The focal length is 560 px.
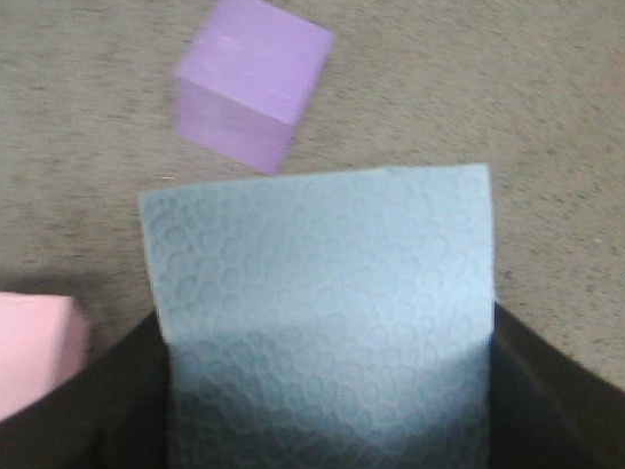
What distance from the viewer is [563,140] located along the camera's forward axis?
365 mm

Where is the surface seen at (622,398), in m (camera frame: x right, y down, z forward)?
(0.042, 0.022, 0.076)

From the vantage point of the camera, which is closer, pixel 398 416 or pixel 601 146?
pixel 398 416

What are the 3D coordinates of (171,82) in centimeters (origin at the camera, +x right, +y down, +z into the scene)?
(-8.1, -8.7, 32.0)

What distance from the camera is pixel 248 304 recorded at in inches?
3.64

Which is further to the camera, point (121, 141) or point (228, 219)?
point (121, 141)

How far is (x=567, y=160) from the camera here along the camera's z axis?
360mm

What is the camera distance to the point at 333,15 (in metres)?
0.36

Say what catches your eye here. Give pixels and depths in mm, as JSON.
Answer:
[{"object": "pink cube", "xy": [13, 351], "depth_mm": 206}, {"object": "purple cube", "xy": [253, 79], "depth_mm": 262}]

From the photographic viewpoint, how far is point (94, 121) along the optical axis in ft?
0.99

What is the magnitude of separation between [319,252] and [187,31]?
28.2 centimetres

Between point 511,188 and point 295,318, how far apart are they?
0.931 ft

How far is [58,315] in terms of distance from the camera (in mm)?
213

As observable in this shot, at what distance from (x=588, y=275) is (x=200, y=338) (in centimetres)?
30.4

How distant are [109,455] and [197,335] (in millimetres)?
23

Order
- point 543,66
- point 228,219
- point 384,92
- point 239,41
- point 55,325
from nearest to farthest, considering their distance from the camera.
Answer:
point 228,219, point 55,325, point 239,41, point 384,92, point 543,66

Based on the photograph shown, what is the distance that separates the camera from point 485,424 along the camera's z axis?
0.317 ft

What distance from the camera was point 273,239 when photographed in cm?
9.1
